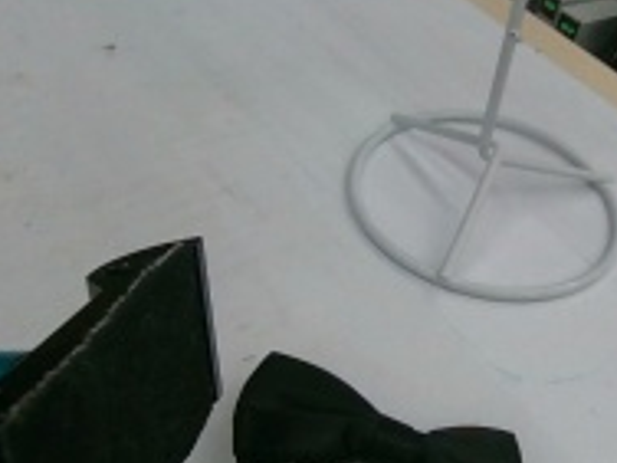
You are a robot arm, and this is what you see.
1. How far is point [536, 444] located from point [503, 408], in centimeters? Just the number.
1.8
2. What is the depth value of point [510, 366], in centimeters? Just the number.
27.1
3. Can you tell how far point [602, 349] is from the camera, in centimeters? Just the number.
27.9
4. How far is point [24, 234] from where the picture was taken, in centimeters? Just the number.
31.2
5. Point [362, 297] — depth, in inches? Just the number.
11.6
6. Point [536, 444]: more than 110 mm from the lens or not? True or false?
True
